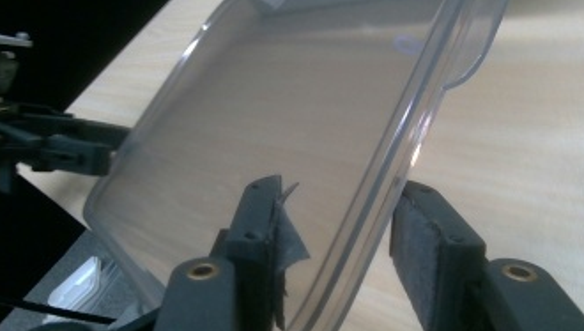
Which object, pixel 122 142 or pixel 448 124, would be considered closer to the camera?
pixel 448 124

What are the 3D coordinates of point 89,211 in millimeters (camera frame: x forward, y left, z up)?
(330, 173, -39)

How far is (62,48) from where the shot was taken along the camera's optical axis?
1.068 metres

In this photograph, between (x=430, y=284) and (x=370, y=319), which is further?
(x=370, y=319)

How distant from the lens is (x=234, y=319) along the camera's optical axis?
60mm

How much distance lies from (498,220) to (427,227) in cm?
9.9

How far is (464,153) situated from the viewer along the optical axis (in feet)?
0.616

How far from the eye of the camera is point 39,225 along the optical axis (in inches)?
48.25

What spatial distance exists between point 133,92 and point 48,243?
3.506 ft

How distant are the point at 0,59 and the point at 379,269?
0.319 m

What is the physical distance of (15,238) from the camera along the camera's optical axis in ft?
3.931

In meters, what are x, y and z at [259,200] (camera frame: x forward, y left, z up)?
(0.092, 0.008, -0.009)

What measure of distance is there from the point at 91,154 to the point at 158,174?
0.156ft

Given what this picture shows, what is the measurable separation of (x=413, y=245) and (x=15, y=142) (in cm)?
28.2

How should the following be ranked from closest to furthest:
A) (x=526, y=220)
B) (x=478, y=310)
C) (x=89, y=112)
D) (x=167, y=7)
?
(x=478, y=310)
(x=526, y=220)
(x=89, y=112)
(x=167, y=7)

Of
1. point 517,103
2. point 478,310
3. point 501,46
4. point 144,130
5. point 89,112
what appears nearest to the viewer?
point 478,310

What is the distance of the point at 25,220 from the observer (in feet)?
3.934

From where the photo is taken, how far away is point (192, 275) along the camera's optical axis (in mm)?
71

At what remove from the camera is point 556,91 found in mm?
184

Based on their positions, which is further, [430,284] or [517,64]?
[517,64]

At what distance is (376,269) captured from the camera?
0.566ft

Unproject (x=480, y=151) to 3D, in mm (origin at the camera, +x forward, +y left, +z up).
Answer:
(184, -91, 7)
